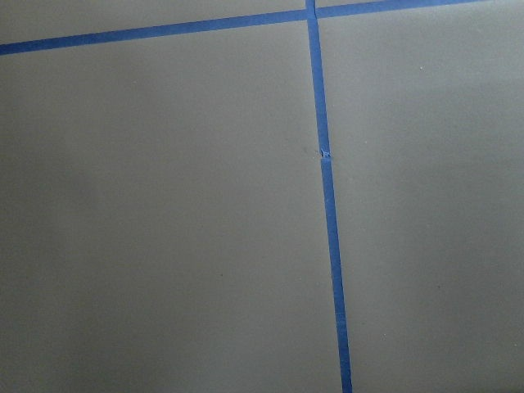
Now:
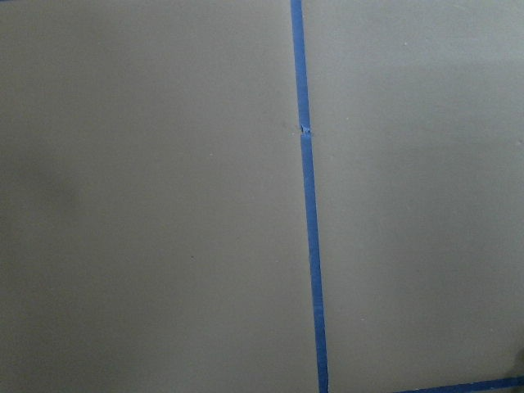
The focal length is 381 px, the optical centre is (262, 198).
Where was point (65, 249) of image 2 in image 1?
[106, 269]
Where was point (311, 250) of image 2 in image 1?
[333, 267]
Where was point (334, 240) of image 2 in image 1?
[355, 258]
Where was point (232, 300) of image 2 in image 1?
[259, 315]
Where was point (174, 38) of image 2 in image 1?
[201, 73]
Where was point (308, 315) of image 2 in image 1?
[331, 330]
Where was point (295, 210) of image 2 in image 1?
[318, 230]
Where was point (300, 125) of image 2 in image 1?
[320, 150]
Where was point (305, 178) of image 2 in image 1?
[326, 200]
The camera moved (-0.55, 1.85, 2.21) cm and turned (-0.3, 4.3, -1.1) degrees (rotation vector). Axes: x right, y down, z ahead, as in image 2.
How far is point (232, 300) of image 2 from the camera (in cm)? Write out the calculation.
In image 1: (259, 315)
Lens distortion: small
With the camera's turn undone = (259, 315) rotated by (0.3, -4.3, 1.1) degrees = (228, 313)
Disparity in y = 313 − 300 = 13 px
Pixels from centre = 313 − 198 = 115 px
Depth = (focal length × move down − pixels from centre × move ahead) / disparity = (381 × 1.85 − 115 × 2.21) / 13 = (704.85 − 254.15) / 13 = 450.7 / 13 = 34.7 cm
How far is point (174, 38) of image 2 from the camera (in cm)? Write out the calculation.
In image 1: (201, 73)
Lens distortion: small
With the camera's turn undone = (201, 73) rotated by (0.3, -4.3, 1.1) degrees = (174, 67)
Disparity in y = 67 − 38 = 29 px
Pixels from centre = 67 − 198 = -131 px
Depth = (focal length × move down − pixels from centre × move ahead) / disparity = (381 × 1.85 − (-131) × 2.21) / 29 = (704.85 − (-289.51)) / 29 = 994.36 / 29 = 34.3 cm
